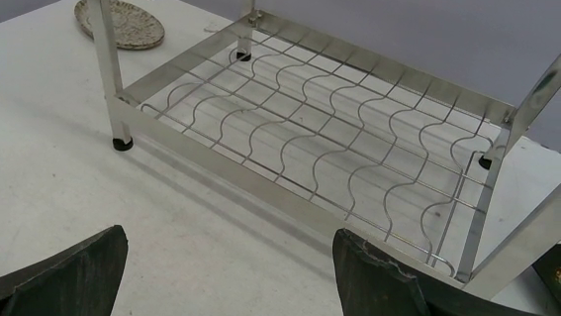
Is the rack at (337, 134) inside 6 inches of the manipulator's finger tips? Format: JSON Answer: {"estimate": false}
